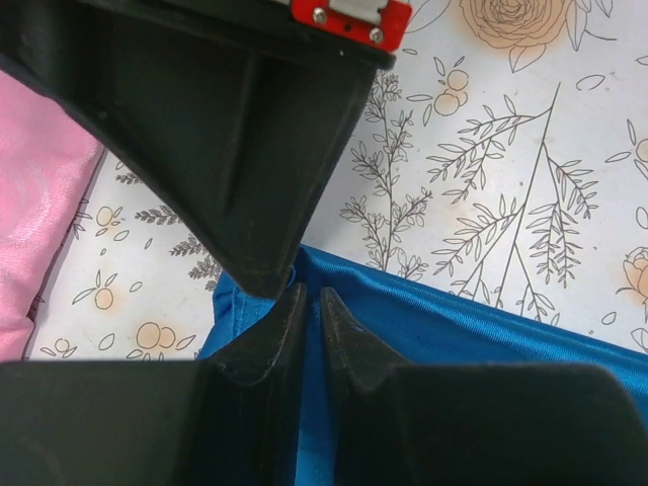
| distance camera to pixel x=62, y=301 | 6 inches |
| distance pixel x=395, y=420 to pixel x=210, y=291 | 5 inches |
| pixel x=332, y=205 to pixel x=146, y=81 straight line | 3 inches |
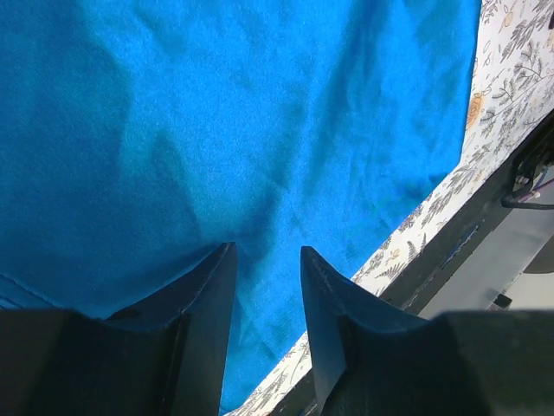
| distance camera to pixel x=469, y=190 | 13 inches |
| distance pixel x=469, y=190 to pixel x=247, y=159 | 11 inches |
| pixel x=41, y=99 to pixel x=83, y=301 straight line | 3 inches |
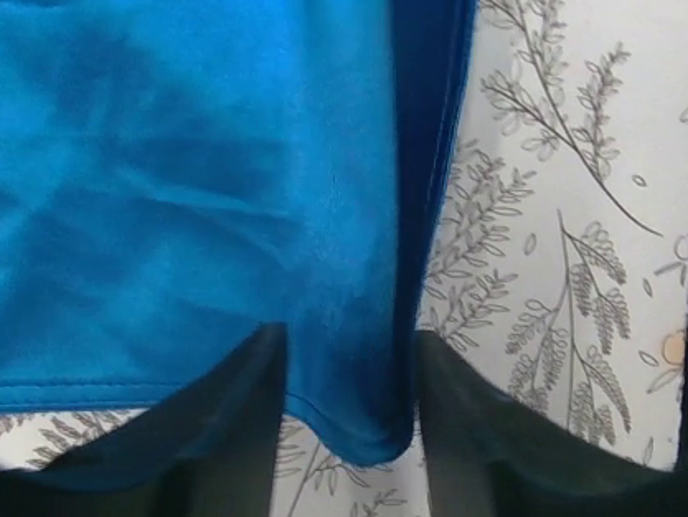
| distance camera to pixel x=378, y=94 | 6 inches |
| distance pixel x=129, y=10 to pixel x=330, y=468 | 5 inches |
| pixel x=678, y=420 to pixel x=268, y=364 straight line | 5 inches |
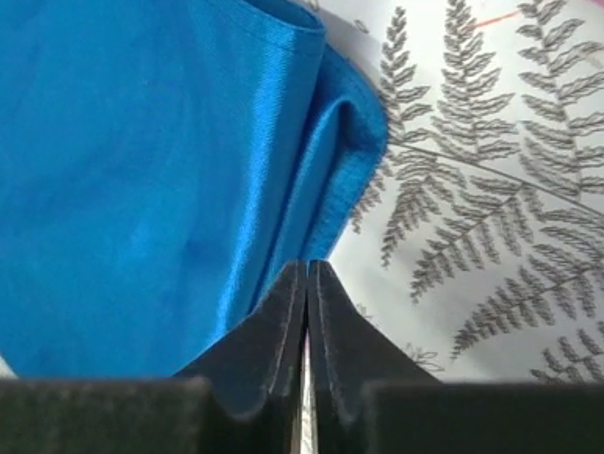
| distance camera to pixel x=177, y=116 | 8 inches |
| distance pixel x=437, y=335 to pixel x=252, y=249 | 2 inches |
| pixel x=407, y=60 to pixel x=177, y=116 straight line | 3 inches |
